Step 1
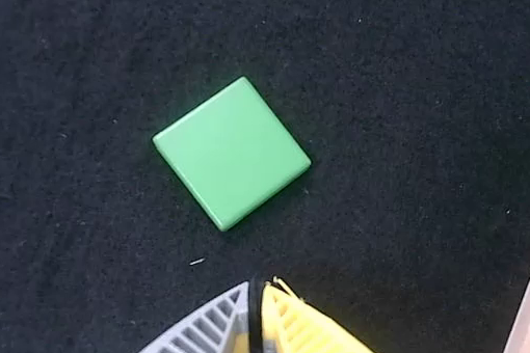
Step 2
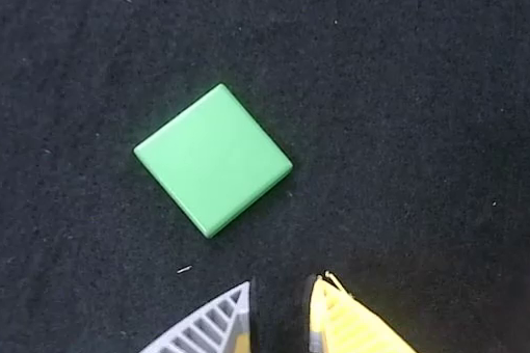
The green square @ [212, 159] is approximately 33 millimetres in width.
